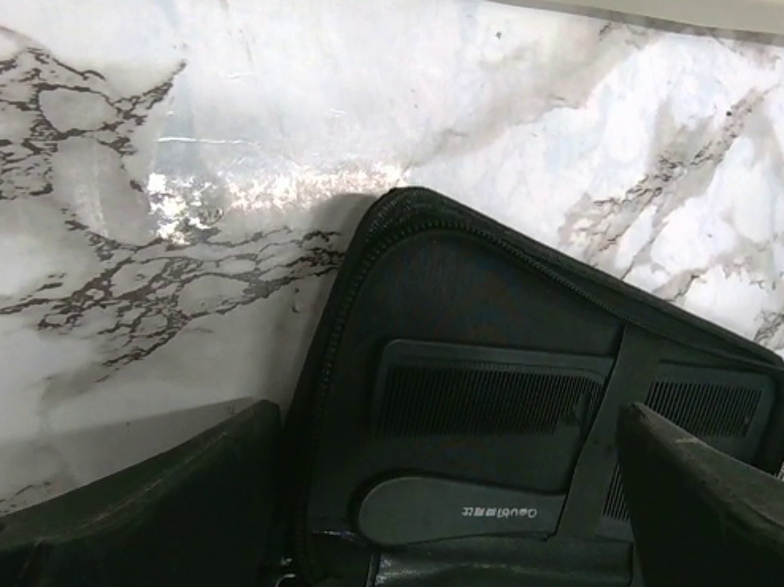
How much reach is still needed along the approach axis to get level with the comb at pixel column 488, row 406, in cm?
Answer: 1.9cm
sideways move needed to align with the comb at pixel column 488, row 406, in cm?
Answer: 1.0cm right
